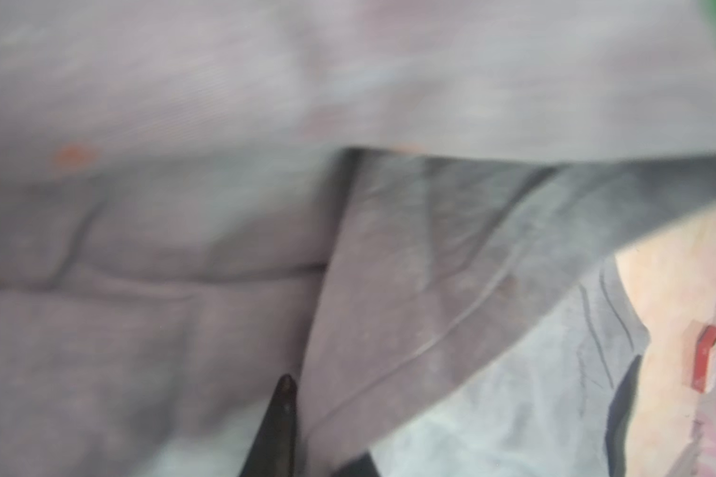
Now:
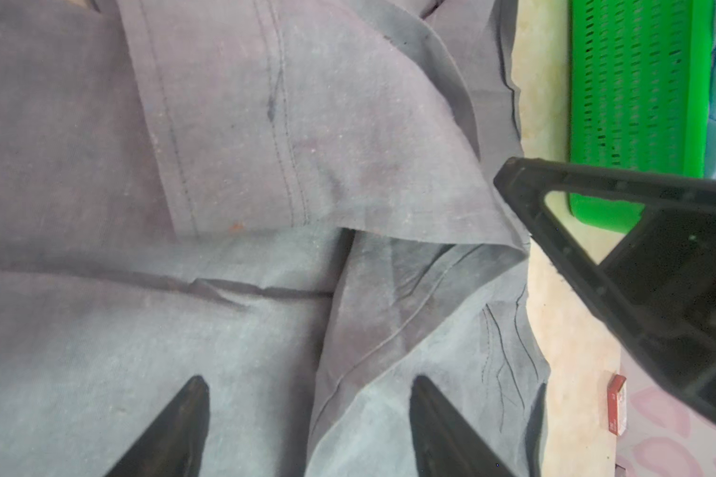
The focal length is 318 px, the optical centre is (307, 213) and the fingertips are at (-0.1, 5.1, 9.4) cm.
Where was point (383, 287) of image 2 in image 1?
[408, 255]
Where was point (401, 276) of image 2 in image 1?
[444, 233]
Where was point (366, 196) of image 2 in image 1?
[382, 56]
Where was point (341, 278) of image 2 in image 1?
[336, 241]
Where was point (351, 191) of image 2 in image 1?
[348, 48]
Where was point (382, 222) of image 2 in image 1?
[417, 121]
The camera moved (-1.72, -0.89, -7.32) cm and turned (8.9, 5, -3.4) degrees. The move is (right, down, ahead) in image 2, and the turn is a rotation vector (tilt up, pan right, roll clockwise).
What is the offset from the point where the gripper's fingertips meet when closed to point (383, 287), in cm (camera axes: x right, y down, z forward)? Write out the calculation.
In image 1: (408, 255)
Lens distortion: small, but non-square pixels can throw off triangulation
Depth ≈ 16.5 cm
Right of the camera ≈ 4.0 cm
Down from the camera ≈ 3.6 cm
Offset = (right, down, depth) - fingertips = (4.0, 3.6, 16.5) - (-0.1, 5.1, 9.4) = (4.1, -1.5, 7.1) cm
Would the fingertips close on that exact spot? no
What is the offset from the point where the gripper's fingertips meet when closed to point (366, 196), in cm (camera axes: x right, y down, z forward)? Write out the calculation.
In image 1: (382, 56)
Lens distortion: small
Without the rotation = (382, 56) rotated by (-8.9, -5, 3.4) degrees = (357, 119)
Parallax in y = 119 - 196 = -77 px
Pixels from centre = 119 - 213 = -94 px
Depth = (focal length * move down - pixels from centre * move ahead) / parallax = (318 * (-0.89) - (-94) * (-7.32)) / (-77) = (-283.02 - 688.08) / (-77) = -971.1 / (-77) = 12.6 cm
Right of the camera = (x - centre x) * depth / focal length = (366 - 307) * 12.6 / 318 = 2.3 cm
Down from the camera = (y - centre y) * depth / focal length = (196 - 213) * 12.6 / 318 = -0.7 cm
Offset = (right, down, depth) - fingertips = (2.3, -0.7, 12.6) - (-0.1, 5.1, 9.4) = (2.4, -5.8, 3.2) cm
Would the fingertips close on that exact spot? no
